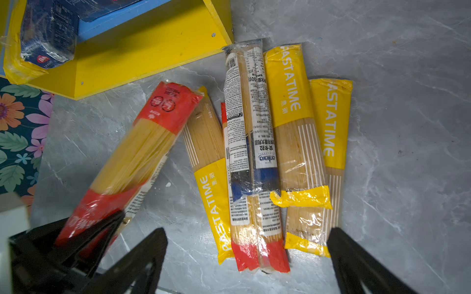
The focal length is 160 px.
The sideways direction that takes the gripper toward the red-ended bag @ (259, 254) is right.
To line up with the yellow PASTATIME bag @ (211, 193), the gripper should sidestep left.
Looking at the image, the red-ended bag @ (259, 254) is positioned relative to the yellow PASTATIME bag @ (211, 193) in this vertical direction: down.
